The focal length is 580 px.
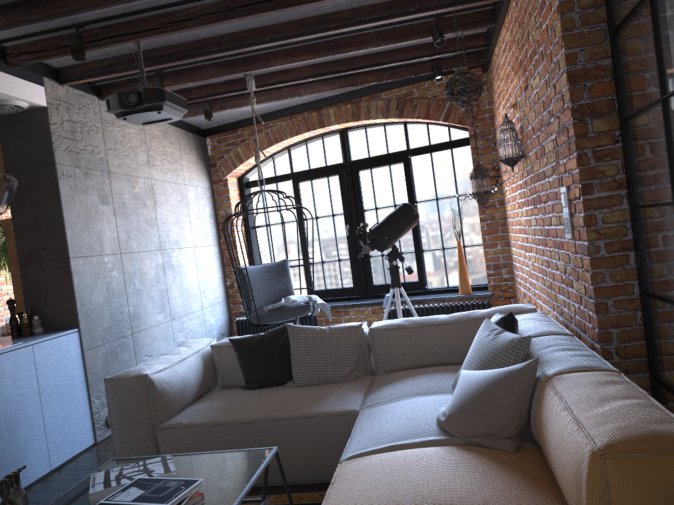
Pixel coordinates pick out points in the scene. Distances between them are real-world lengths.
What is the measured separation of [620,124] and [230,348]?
8.45 ft

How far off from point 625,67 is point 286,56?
2.71 metres

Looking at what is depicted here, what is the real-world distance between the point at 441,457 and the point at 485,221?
12.5ft

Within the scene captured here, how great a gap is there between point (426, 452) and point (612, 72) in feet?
5.89

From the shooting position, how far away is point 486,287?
583cm

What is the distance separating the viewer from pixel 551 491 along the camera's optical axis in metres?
1.79

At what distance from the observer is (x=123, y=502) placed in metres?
1.81

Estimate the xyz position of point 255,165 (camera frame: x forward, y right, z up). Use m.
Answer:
(6.95, -0.97, 1.08)

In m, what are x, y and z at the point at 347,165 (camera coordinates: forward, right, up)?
(6.44, 0.12, 1.00)

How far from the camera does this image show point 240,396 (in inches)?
133

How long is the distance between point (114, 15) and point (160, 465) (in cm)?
265

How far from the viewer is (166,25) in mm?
3548

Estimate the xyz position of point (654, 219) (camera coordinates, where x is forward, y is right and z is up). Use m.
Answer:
(2.31, 1.26, 0.14)

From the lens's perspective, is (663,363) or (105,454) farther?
(105,454)

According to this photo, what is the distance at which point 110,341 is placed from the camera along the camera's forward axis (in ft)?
14.7

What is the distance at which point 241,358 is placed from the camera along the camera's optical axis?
357cm

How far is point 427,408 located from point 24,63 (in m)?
3.28

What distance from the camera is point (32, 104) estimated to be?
3.99 meters

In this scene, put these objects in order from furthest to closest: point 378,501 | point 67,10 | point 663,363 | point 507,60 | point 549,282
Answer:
point 507,60 → point 549,282 → point 67,10 → point 663,363 → point 378,501

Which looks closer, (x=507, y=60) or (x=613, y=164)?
(x=613, y=164)

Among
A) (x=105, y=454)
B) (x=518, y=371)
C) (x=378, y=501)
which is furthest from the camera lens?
(x=105, y=454)

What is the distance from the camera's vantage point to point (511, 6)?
370 cm

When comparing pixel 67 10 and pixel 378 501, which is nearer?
pixel 378 501
